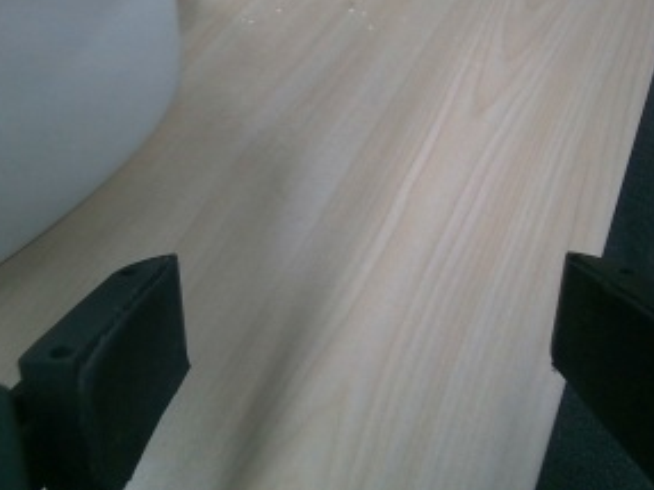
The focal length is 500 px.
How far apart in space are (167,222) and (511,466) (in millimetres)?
150

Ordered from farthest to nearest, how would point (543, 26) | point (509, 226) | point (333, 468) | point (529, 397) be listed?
point (543, 26)
point (509, 226)
point (529, 397)
point (333, 468)

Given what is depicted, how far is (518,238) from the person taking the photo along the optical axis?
208 millimetres

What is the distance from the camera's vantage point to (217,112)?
0.685ft

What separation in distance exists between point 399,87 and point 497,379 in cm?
13.5

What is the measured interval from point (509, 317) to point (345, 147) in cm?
9.7

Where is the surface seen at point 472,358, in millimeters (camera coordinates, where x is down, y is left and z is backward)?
(42, -54, -183)

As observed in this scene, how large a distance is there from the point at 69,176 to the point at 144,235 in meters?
0.033

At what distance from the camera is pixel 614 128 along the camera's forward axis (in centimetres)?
24.2

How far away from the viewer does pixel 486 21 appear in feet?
0.844

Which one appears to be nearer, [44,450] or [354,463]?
[44,450]

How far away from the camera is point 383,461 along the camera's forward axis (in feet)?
0.535

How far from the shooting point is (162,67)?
172 millimetres

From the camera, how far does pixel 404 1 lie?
0.254 meters

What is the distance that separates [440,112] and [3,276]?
0.188m

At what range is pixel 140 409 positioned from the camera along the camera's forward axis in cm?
7.7

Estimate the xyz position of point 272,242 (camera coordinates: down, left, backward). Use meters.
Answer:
(-0.001, 0.021, -0.189)

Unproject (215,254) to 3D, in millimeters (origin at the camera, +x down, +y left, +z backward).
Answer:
(3, 41, -183)

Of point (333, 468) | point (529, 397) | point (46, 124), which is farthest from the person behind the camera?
point (529, 397)

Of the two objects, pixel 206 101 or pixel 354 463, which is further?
pixel 206 101

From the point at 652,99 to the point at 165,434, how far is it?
36.9 centimetres

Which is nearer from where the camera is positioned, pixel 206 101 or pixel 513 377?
pixel 513 377

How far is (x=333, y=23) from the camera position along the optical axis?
0.240 m
